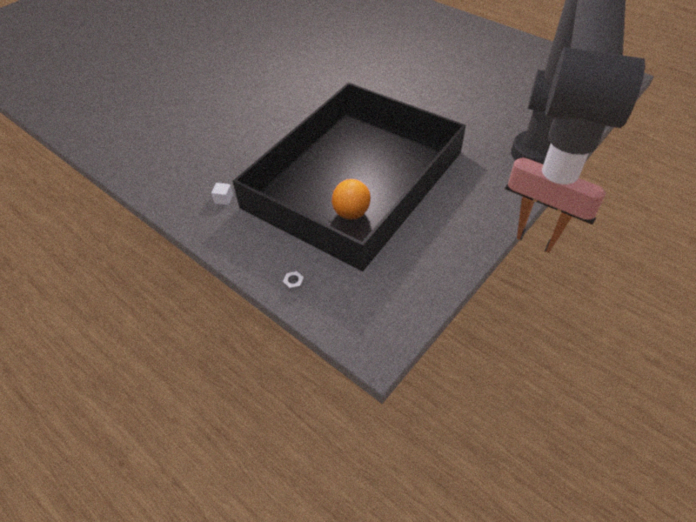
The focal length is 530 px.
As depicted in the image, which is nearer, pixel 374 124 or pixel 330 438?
pixel 374 124

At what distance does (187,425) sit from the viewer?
5.585ft

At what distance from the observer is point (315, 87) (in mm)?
1339

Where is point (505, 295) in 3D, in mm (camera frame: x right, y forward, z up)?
(602, 2003, -131)

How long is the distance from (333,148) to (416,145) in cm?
18.6

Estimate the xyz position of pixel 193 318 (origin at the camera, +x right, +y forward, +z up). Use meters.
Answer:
(-0.577, 1.962, -0.216)

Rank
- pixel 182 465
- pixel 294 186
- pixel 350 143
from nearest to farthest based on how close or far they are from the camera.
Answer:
pixel 294 186 → pixel 350 143 → pixel 182 465

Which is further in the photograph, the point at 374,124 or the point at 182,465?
the point at 182,465

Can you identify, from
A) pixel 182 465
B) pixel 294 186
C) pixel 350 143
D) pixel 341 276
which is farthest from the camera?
pixel 182 465

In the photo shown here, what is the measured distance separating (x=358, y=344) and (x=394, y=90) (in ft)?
2.418

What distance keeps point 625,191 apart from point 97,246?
230.4 centimetres

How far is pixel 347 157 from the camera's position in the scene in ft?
3.802

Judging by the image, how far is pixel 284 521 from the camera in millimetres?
1517

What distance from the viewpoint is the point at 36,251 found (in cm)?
218.5

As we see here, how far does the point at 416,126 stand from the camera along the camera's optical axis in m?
1.182

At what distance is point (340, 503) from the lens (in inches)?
60.84

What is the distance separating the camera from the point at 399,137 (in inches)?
47.22

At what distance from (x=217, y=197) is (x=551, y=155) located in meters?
0.662

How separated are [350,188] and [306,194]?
0.136 meters

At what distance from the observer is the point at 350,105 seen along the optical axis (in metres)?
1.257

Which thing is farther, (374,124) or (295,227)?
(374,124)

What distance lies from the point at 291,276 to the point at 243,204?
209 millimetres

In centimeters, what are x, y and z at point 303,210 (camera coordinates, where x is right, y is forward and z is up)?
(-9.0, 106.0, 10.3)
